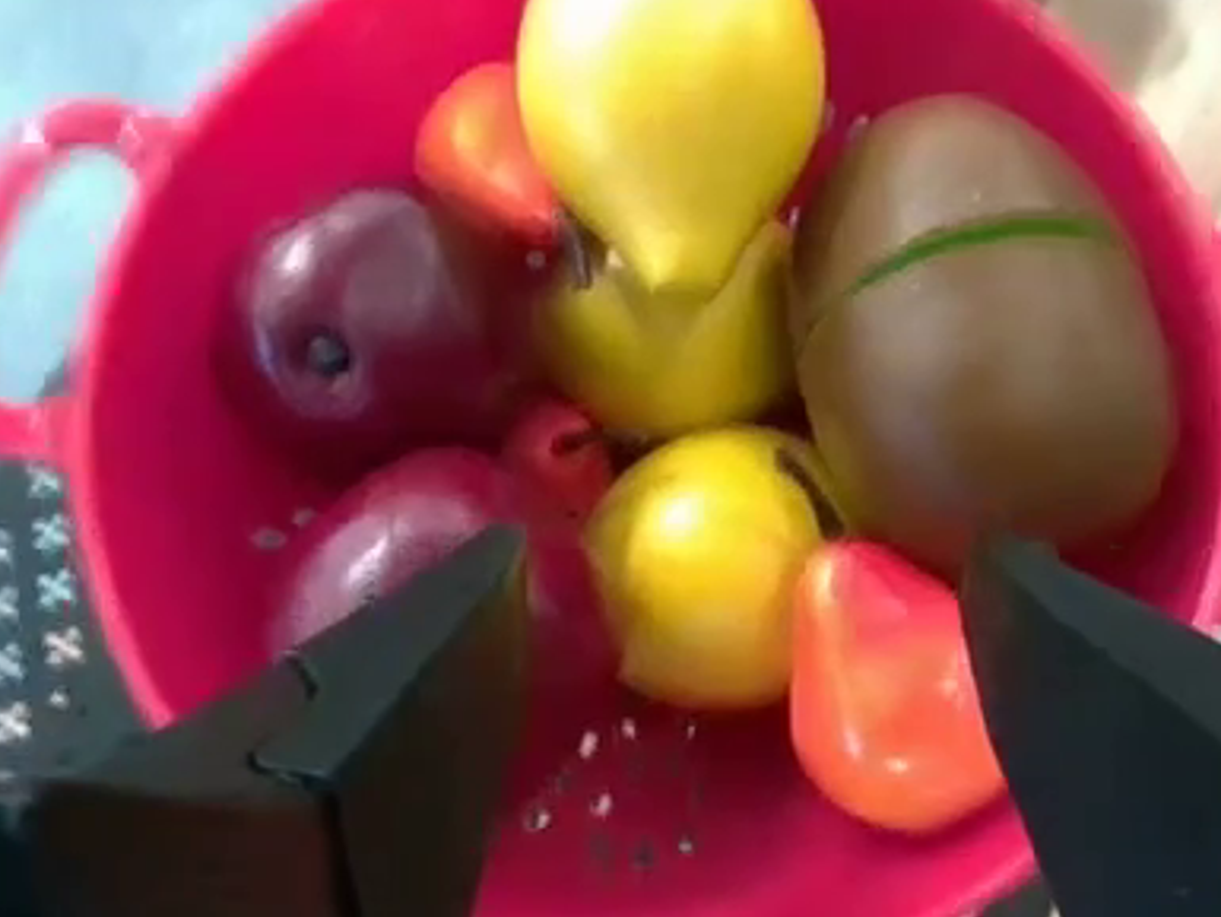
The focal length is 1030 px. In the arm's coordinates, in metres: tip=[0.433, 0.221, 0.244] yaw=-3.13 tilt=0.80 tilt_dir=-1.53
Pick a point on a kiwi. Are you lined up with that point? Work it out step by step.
Kiwi: pixel (987, 331)
Where the gripper would land if it went straight down: (745, 661)
Error right in the image ≈ 0.029 m
Error up in the image ≈ 0.035 m
Image right, in the arm's axes = (cos(yaw), sin(yaw)) = (cos(-3.13), sin(-3.13)) = (-1.000, -0.012)
Image up, in the arm's axes = (-sin(yaw), cos(yaw)) = (0.012, -1.000)
Move = error right × image right + error up × image up = 0.029 × (-1.000, -0.012) + 0.035 × (0.012, -1.000) = (-0.029, -0.035) m
Target = tip + move = (0.433, 0.221) + (-0.029, -0.035) = (0.404, 0.186) m
Length of the move = √((-0.029)² + (-0.035)²) = 0.045 m
Lined up (within 0.02 m)? 0.045 ≥ 0.02, so no
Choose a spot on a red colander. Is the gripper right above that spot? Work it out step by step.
Red colander: pixel (144, 382)
Where the gripper would land if it went straight down: (745, 661)
Error right in the image ≈ -0.080 m
Error up in the image ≈ 0.034 m
Image right, in the arm's axes = (cos(yaw), sin(yaw)) = (cos(-3.13), sin(-3.13)) = (-1.000, -0.012)
Image up, in the arm's axes = (-sin(yaw), cos(yaw)) = (0.012, -1.000)
Move = error right × image right + error up × image up = -0.080 × (-1.000, -0.012) + 0.034 × (0.012, -1.000) = (0.080, -0.033) m
Target = tip + move = (0.433, 0.221) + (0.080, -0.033) = (0.513, 0.188) m
Length of the move = √(0.080² + (-0.033)²) = 0.087 m
Lined up (within 0.02 m)? 0.087 ≥ 0.02, so no
